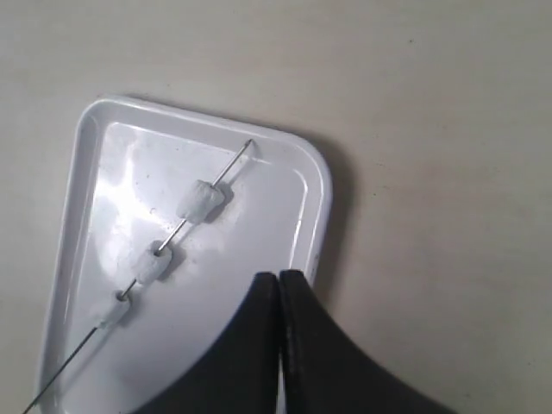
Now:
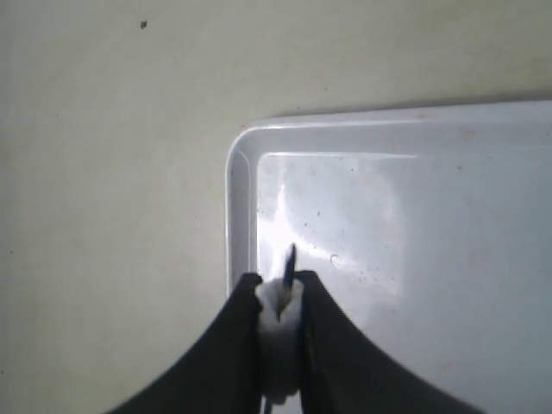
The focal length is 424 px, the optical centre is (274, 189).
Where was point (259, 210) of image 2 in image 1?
[100, 166]
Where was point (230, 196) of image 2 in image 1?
[77, 150]
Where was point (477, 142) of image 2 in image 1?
[252, 148]
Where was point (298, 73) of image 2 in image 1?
[150, 67]
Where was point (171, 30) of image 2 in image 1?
out of view
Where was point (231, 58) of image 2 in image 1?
[97, 36]
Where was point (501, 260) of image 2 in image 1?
[253, 222]
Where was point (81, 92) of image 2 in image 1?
out of view
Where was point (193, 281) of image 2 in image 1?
[29, 217]
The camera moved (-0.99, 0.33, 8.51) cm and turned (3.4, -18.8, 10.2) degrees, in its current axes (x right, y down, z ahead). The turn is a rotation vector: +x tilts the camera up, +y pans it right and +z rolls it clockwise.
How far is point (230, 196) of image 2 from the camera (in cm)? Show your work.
Match in image 1: (77, 150)
Lens distortion: small
Without the rotation = (77, 150) rotated by (-3.4, 18.8, -10.2) degrees = (227, 198)
Parallax in x = 227 - 230 = -3 px, too small to triangulate
Estimated depth: about 25.3 cm
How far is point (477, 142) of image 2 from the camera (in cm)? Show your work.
Match in image 1: (252, 148)
Lens distortion: small
Without the rotation = (252, 148) rotated by (-3.4, 18.8, -10.2) degrees = (388, 164)
Parallax in x = 388 - 477 = -89 px
Pixels from centre = 388 - 274 = 114 px
Depth = (focal length * move right - pixels from centre * move ahead) / parallax = (424 * (-0.99) - 114 * 8.51) / (-89) = (-419.76 - 970.14) / (-89) = -1389.9 / (-89) = 15.6 cm
